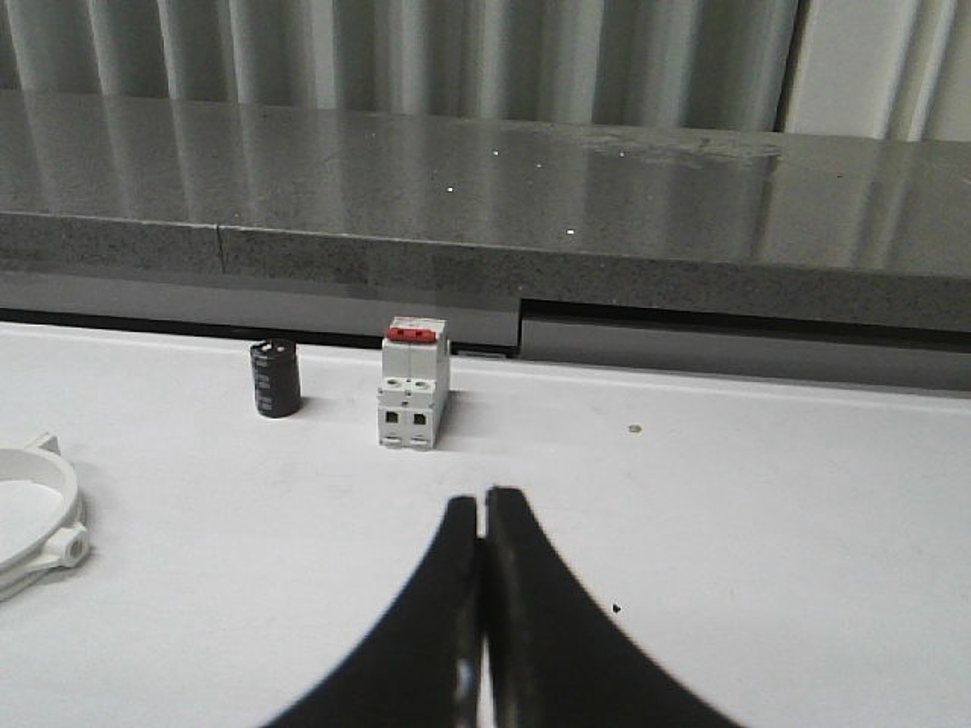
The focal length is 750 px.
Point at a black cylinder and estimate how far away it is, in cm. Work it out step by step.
Location: (275, 355)
Edges: (271, 339), (280, 415)
Apparent span = √((280 − 271)² + (415 − 339)²) = 77 px
True span ≈ 5.3 cm
Depth = focal length × true span / apparent span = 750 × 5.3 / 77 = 51.6 cm
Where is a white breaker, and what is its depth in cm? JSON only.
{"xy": [413, 393], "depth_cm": 46.0}
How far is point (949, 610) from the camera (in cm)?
36.7
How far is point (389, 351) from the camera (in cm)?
46.6
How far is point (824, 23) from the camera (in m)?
0.970
